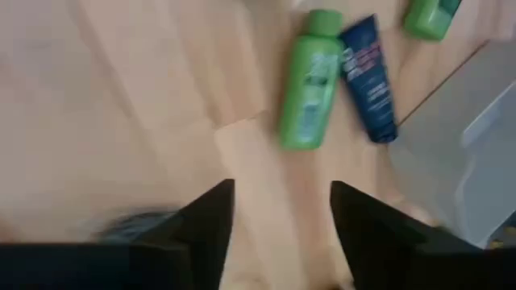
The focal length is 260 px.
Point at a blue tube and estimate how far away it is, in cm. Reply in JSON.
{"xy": [364, 71], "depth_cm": 20.4}
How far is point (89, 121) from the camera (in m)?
0.154
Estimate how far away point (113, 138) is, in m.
0.163
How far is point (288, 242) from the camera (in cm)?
27.3
